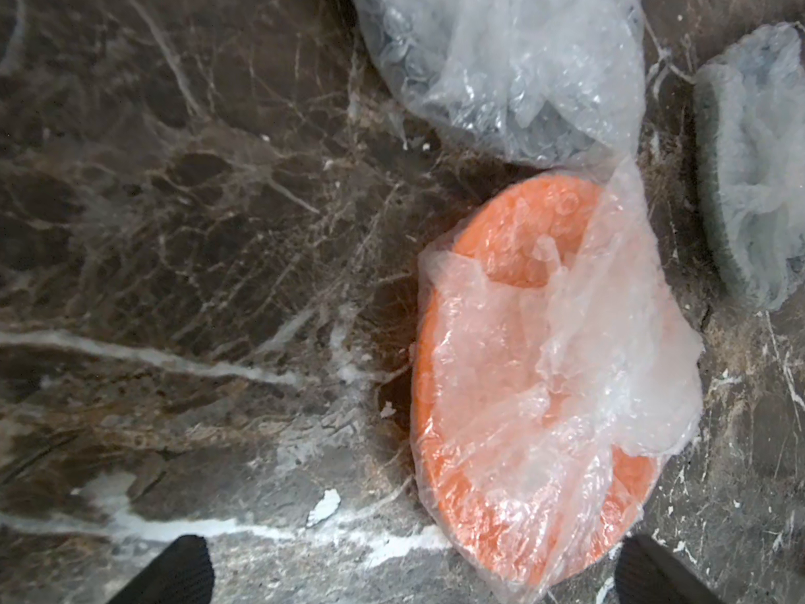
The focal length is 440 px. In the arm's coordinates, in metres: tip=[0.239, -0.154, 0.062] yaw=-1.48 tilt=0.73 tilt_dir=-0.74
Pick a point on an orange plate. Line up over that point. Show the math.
Orange plate: pixel (544, 206)
Going straight down, the gripper lands at: (313, 477)
Offset right in the picture ≈ 0.081 m
Offset up in the picture ≈ 0.086 m
Picture right, in the arm's axes = (cos(yaw), sin(yaw)) = (cos(-1.48), sin(-1.48)) = (0.091, -0.996)
Picture up, in the arm's axes = (-sin(yaw), cos(yaw)) = (0.996, 0.091)
Move = offset right × picture right + offset up × picture up = 0.081 × (0.091, -0.996) + 0.086 × (0.996, 0.091) = (0.093, -0.073) m
Goal = tip + move = (0.239, -0.154) + (0.093, -0.073) = (0.332, -0.227) m
Length of the move = √(0.093² + (-0.073)²) = 0.118 m
Already lined up (within 0.02 m)? 0.118 ≥ 0.02, so no
